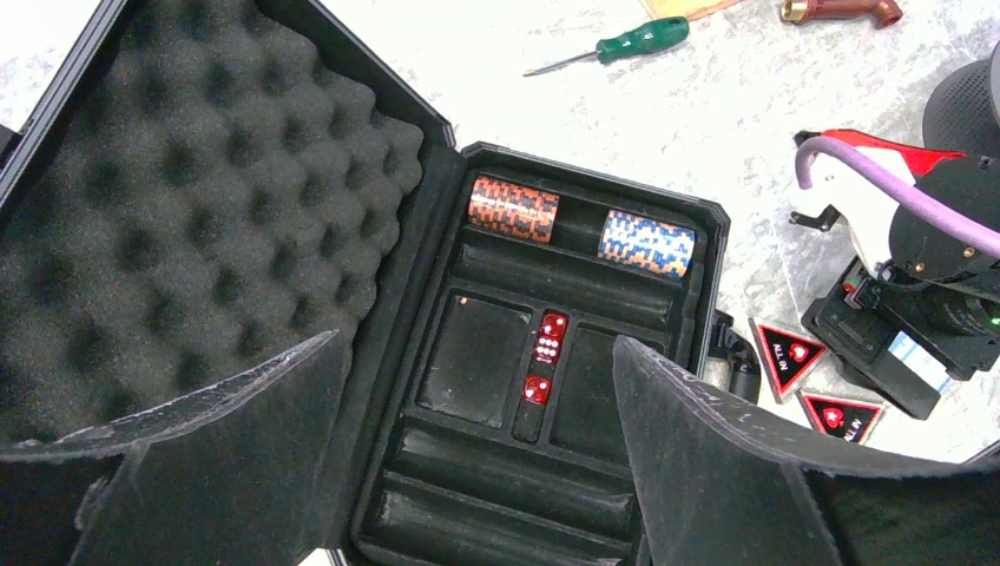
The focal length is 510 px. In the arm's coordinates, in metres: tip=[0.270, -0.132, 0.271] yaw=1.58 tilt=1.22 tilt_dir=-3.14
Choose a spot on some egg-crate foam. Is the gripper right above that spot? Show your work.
Egg-crate foam: at (177, 177)
Where the gripper would land: (483, 415)
Gap right in the image ≈ -0.162 m
Gap up in the image ≈ 0.105 m
Image right, in the arm's axes = (cos(yaw), sin(yaw)) = (cos(1.58), sin(1.58)) = (-0.009, 1.000)
Image up, in the arm's axes = (-sin(yaw), cos(yaw)) = (-1.000, -0.009)
Move = gap right * image right + gap up * image up = -0.162 * (-0.009, 1.000) + 0.105 * (-1.000, -0.009) = (-0.104, -0.163) m
Target = tip + move = (0.270, -0.132) + (-0.104, -0.163) = (0.166, -0.295) m
Length of the move = sqrt((-0.104)^2 + (-0.163)^2) = 0.193 m
Lined up (within 0.02 m)? 0.193 >= 0.02, so no
